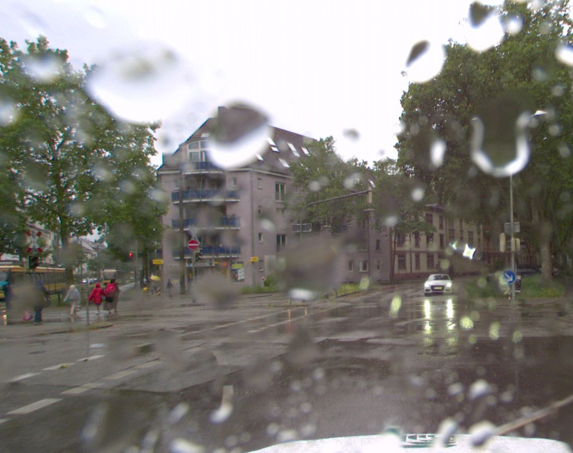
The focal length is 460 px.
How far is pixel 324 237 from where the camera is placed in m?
55.1

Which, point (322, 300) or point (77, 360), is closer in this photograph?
point (77, 360)

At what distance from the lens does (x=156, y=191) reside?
34.6 m

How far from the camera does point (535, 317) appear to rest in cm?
1667

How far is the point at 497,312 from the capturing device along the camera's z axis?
17431 millimetres

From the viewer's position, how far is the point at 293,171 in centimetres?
5037

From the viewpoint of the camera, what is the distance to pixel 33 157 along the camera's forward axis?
32.9 metres

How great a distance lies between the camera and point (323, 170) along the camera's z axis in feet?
148

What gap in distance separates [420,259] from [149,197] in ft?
145

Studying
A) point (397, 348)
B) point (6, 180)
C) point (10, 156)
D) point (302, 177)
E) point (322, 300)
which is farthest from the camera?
point (302, 177)

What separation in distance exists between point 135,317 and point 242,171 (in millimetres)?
18341

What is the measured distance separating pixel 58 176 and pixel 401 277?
1716 inches

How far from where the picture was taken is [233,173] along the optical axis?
49.2 metres

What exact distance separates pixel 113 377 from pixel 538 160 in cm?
2439

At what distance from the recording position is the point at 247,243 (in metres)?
48.2

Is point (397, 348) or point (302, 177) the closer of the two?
point (397, 348)

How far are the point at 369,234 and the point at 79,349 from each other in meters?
52.1

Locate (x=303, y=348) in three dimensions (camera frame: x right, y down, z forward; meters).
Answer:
(0.98, 5.74, 22.07)

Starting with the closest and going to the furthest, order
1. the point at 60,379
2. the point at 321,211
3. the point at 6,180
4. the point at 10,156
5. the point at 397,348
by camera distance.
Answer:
1. the point at 60,379
2. the point at 397,348
3. the point at 6,180
4. the point at 10,156
5. the point at 321,211

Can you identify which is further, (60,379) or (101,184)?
(101,184)

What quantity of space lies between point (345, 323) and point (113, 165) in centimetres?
2121

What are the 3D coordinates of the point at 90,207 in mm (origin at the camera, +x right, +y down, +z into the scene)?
(-10328, -918, 29842)

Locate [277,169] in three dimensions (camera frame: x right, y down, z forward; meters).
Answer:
(-0.28, -5.84, 50.90)
